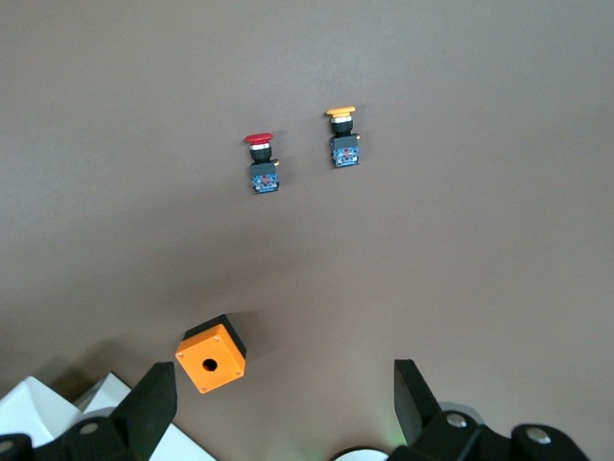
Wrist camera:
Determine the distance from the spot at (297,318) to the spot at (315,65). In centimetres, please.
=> approximately 37.6 centimetres
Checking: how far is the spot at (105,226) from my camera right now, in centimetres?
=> approximately 53.2 centimetres
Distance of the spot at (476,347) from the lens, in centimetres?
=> approximately 63.9 centimetres
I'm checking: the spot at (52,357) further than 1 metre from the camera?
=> no
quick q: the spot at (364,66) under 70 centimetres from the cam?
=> yes
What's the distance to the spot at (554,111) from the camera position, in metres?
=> approximately 0.536 metres
